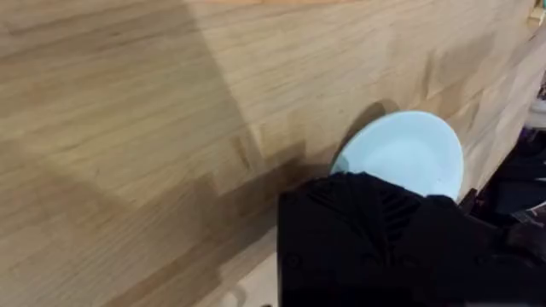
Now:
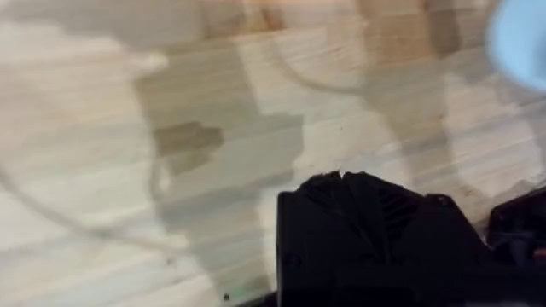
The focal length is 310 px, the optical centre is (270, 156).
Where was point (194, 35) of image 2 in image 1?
[184, 248]
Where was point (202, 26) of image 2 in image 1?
[198, 229]
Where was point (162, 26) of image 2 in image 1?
[129, 265]
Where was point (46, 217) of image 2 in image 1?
out of view
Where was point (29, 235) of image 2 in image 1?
out of view
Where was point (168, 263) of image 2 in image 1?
out of view
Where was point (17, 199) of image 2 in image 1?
out of view
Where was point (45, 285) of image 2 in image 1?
out of view
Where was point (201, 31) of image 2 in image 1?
[196, 237]
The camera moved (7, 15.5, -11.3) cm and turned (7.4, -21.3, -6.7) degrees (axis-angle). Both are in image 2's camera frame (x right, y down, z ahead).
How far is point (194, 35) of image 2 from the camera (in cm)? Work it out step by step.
Match in image 1: (184, 248)
Lens distortion: small
With the camera's turn undone = (184, 248) rotated by (-7.4, 21.3, 6.7) degrees = (288, 285)
Shift in y = 285 - 35 = 250 px
Pixels from centre = 285 - 156 = 129 px
Depth = (focal length · move down - pixels from centre · move ahead) / shift = (310 · 15.5 - 129 · (-11.3)) / 250 = (4805 - (-1457.7)) / 250 = 6262.7 / 250 = 25.1 cm
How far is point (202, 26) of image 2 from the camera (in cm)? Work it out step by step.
Match in image 1: (198, 229)
Lens distortion: small
With the camera's turn undone = (198, 229) rotated by (-7.4, 21.3, 6.7) degrees = (304, 269)
Shift in y = 269 - 26 = 243 px
Pixels from centre = 269 - 156 = 113 px
Depth = (focal length · move down - pixels from centre · move ahead) / shift = (310 · 15.5 - 113 · (-11.3)) / 243 = (4805 - (-1276.9)) / 243 = 6081.9 / 243 = 25.0 cm
